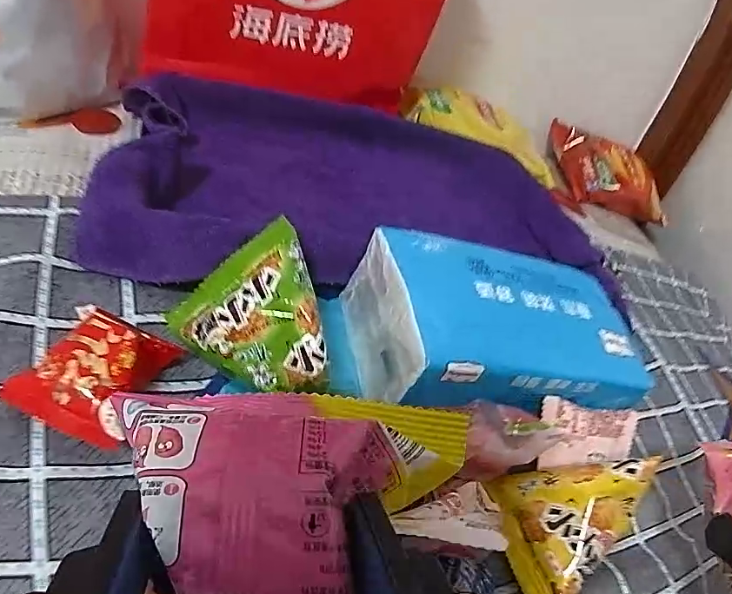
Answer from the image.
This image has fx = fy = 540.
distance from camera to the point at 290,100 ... 41.5 cm
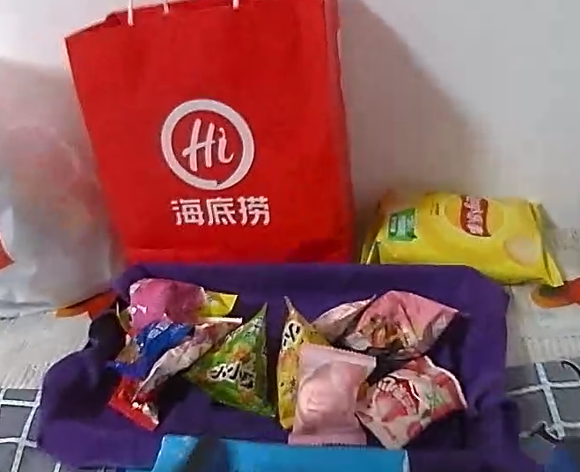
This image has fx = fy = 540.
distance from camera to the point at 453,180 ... 55.7 cm
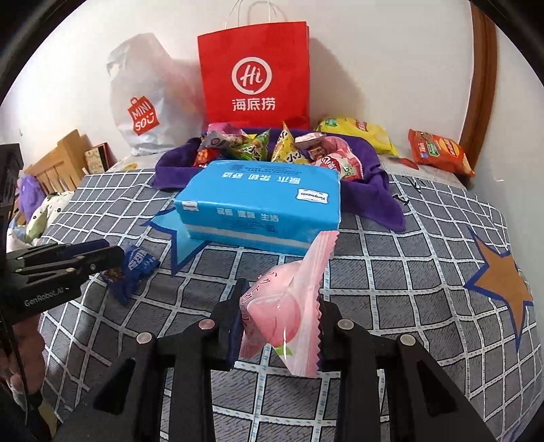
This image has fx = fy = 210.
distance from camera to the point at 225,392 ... 11.0 cm
